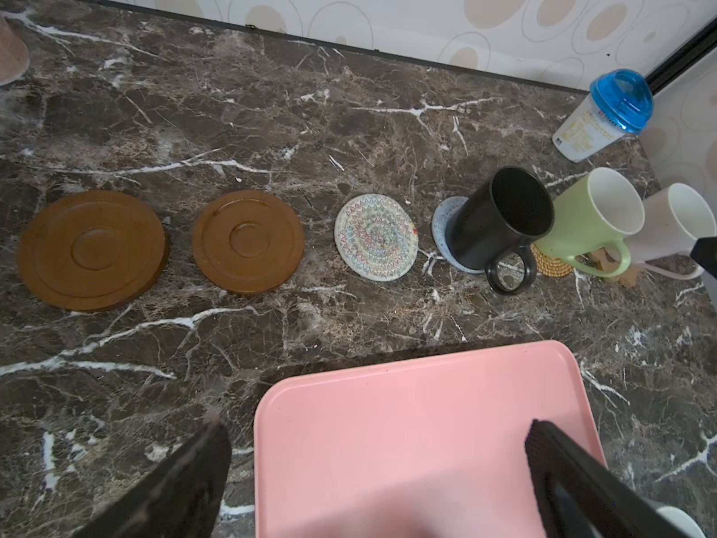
Question: If something struck the brown wooden disc on its right as seen in the photo, would the brown wooden disc move toward the middle or the edge of the frame?
Answer: the edge

Question: Moving sideways at a steady speed, the brown wooden disc would exit the picture quickest by heading which way, left or right?
Answer: left

